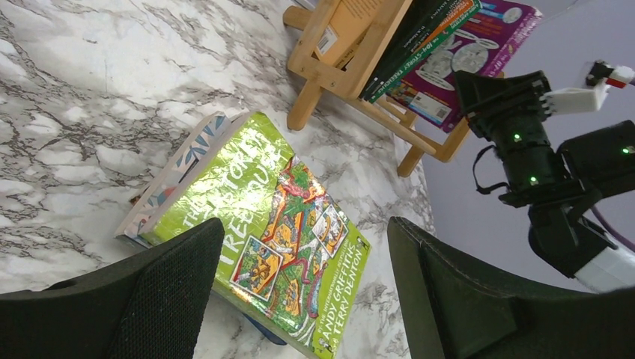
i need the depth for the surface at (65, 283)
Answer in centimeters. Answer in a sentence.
The z-distance from the camera to the surface at (65, 283) is 8.3 cm.

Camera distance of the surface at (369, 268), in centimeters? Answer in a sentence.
From where the picture was taken, the surface at (369, 268) is about 53.8 cm away.

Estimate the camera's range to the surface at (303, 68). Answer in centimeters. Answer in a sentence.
Relative to the camera, the surface at (303, 68) sits at a depth of 46.1 cm.

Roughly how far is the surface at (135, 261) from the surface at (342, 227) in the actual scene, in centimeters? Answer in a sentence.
Measured point to point, the surface at (135, 261) and the surface at (342, 227) are 25.3 cm apart.

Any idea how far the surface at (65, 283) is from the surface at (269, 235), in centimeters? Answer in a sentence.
The vector from the surface at (65, 283) to the surface at (269, 235) has a length of 18.4 cm.

